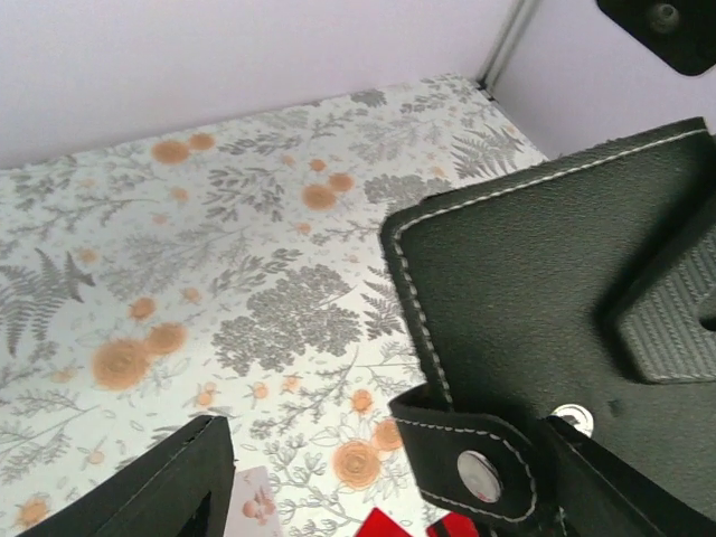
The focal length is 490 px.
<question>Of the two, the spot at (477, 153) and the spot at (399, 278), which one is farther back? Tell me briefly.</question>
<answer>The spot at (477, 153) is farther.</answer>
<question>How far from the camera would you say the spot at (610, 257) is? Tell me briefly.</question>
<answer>Maybe 0.101 meters.</answer>
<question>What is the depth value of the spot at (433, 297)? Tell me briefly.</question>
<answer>The spot at (433, 297) sits about 0.101 meters away.</answer>
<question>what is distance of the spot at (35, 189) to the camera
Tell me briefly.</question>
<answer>Roughly 0.503 meters from the viewpoint.</answer>
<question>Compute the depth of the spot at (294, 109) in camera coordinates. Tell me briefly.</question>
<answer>0.667 meters, roughly.</answer>
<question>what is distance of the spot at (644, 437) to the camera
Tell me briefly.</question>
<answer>Roughly 0.097 meters from the viewpoint.</answer>
